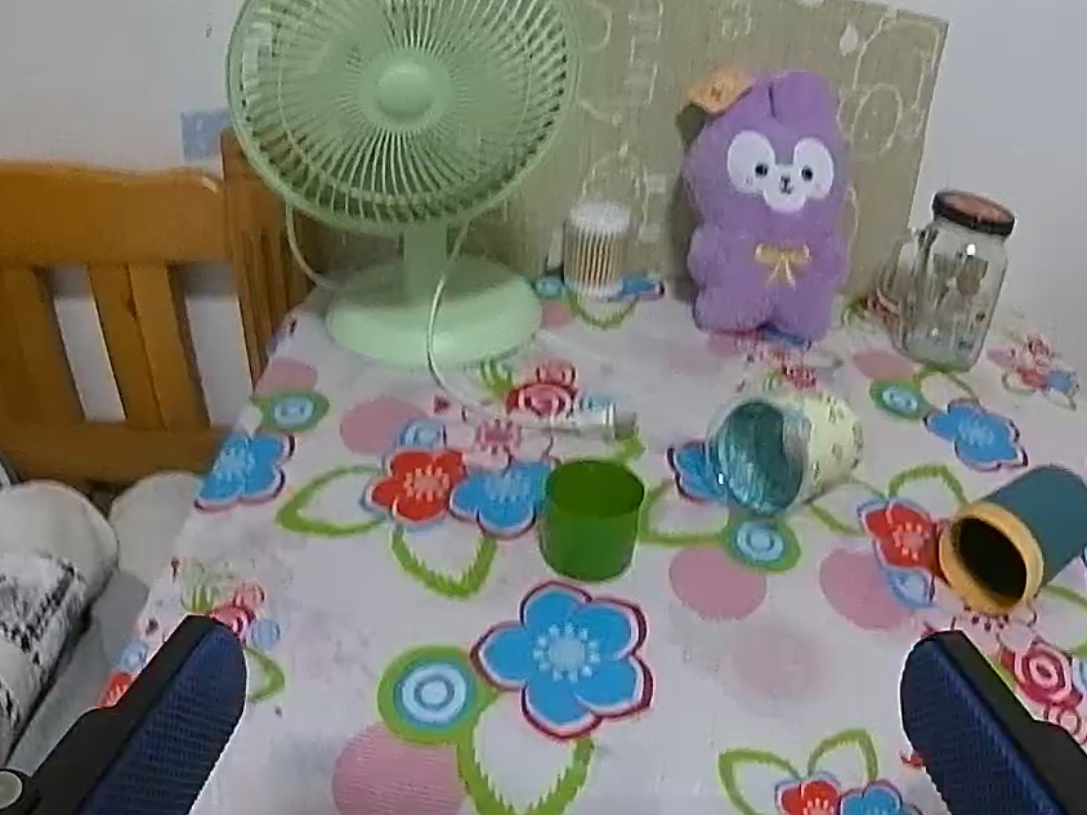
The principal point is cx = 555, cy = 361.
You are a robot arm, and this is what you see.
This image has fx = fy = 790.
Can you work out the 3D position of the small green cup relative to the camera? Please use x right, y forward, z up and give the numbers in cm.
(1.4, 42.0, -5.2)
